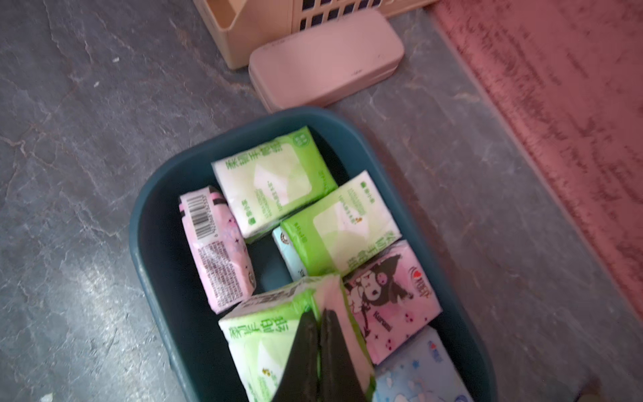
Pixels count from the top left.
The green packet at [338, 233] is roughly 5.0 cm across.
The real-world length of the green packet at [338, 233] comes to approximately 7.0 cm.
The z-distance from the camera to the dark teal storage box at [202, 362] is 12.7 cm.
The green packet at [338, 233] lies at roughly 15.4 cm from the camera.
In camera coordinates, the barcoded pink packet at [213, 233] has a depth of 14.3 cm.
A string stretched from the green packet at [338, 233] to the dark teal storage box at [202, 362] would measure 10.5 cm.
